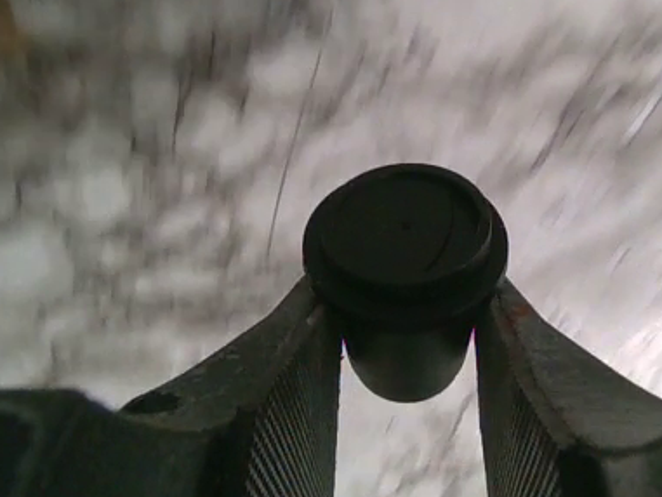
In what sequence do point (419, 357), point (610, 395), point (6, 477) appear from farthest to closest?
1. point (419, 357)
2. point (610, 395)
3. point (6, 477)

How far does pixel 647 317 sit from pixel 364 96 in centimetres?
14.0

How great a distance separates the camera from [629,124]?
0.786ft

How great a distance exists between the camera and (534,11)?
0.234 metres

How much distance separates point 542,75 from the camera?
23.9cm

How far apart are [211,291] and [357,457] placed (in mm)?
89

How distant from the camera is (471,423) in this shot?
274 mm

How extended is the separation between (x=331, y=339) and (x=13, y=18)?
20.8 centimetres

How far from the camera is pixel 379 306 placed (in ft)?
0.397

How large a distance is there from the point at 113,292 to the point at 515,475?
0.220 m

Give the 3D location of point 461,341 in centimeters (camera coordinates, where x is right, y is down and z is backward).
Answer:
(2.6, 1.8, -13.4)

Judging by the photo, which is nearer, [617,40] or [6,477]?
[6,477]

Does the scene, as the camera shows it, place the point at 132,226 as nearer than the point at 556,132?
No

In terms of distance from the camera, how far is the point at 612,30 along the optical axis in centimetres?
23.2

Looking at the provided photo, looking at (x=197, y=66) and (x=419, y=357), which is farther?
(x=197, y=66)

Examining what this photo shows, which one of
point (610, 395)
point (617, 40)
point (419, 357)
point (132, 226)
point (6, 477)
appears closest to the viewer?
point (6, 477)

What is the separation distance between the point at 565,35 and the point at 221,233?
0.485 ft

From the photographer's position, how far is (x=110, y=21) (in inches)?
9.84

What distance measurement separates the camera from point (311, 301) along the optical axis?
4.72 inches

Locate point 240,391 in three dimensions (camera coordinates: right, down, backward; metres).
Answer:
(-0.010, 0.017, -0.083)

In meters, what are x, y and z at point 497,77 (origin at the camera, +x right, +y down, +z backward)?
(0.061, -0.063, -0.241)

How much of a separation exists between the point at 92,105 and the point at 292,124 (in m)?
0.073

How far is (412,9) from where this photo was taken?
23.8 centimetres
